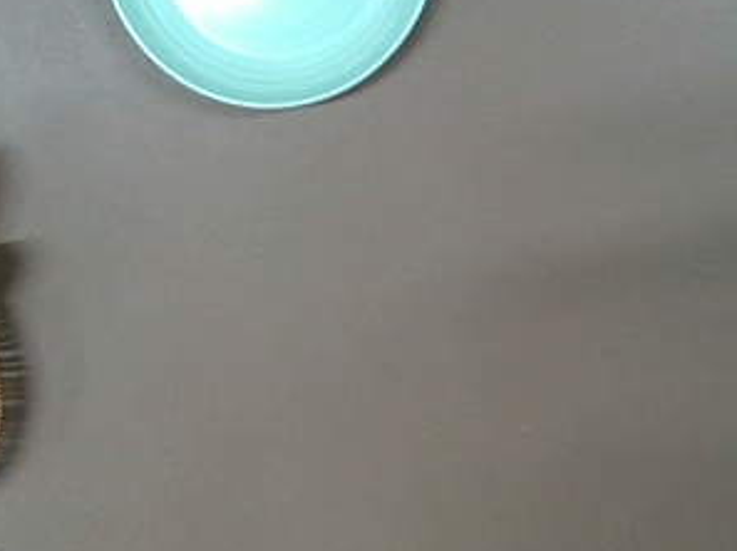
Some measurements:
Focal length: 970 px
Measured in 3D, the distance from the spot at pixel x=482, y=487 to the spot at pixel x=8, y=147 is 0.38 meters.
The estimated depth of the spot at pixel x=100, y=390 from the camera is 0.64 meters.
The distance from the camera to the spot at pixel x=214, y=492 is 0.66 meters.
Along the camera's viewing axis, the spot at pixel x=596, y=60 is 0.59 meters out.
